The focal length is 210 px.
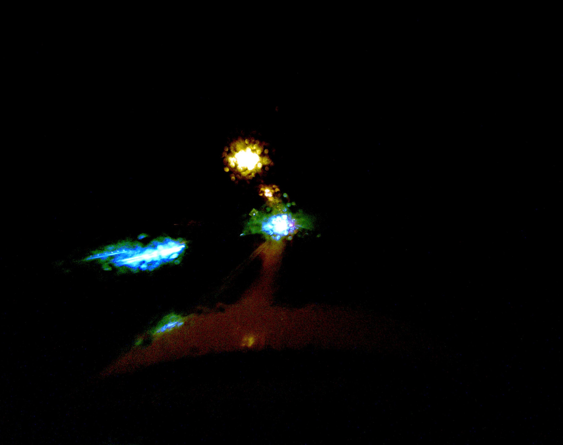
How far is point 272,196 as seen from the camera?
27614 millimetres

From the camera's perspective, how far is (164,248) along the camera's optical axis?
5.65 metres

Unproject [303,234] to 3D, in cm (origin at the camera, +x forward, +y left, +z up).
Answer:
(2609, -221, -158)

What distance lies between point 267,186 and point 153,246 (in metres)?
16.1

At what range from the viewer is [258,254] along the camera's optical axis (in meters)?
10.1

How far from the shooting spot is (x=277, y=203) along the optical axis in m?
38.5

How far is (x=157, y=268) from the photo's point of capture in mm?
5528

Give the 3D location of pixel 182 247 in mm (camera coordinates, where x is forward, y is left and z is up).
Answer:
(5921, 2889, -726)

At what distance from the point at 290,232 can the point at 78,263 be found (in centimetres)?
3152

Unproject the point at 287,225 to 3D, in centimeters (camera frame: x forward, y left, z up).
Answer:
(3738, -40, -73)

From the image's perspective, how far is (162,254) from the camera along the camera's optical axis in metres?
5.56

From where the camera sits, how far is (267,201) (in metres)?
36.6

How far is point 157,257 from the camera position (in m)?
5.56

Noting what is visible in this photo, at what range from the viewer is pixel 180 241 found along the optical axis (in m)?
5.87
